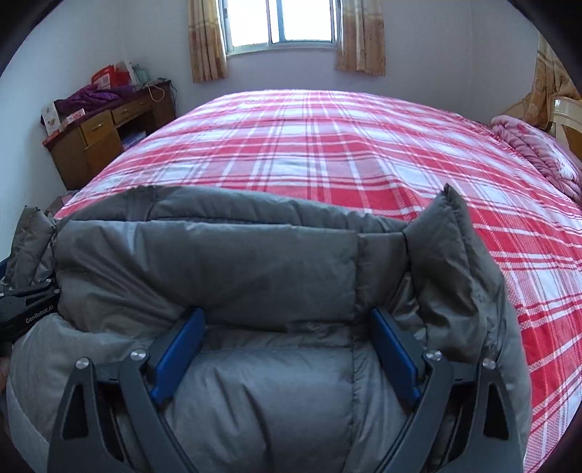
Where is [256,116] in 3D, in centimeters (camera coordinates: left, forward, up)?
(6.4, 46.9, 31.9)

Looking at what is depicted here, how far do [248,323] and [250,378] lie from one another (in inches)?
1.23

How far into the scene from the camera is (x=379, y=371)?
0.083 m

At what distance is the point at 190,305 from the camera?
0.357 ft

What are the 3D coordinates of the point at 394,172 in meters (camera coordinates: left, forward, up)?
(-0.136, 0.238, 0.094)

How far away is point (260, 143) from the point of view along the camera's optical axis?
1.060 feet

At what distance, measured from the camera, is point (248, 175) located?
0.251m

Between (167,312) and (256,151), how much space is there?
0.857 feet

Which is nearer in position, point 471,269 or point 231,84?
point 471,269

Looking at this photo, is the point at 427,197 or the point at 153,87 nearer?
the point at 427,197

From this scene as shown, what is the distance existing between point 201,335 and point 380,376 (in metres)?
0.091

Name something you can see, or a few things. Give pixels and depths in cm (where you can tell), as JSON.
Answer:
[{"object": "large grey puffer jacket", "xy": [226, 262], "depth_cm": 10.5}, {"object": "red plaid bed", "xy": [327, 146], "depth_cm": 29.9}, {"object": "pink quilt", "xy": [535, 153]}]

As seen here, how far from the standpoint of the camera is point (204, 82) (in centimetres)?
145.7

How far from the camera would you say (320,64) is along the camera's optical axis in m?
1.283

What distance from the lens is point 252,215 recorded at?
12.3cm

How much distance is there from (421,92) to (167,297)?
6.801ft

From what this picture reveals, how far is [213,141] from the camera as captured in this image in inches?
13.93
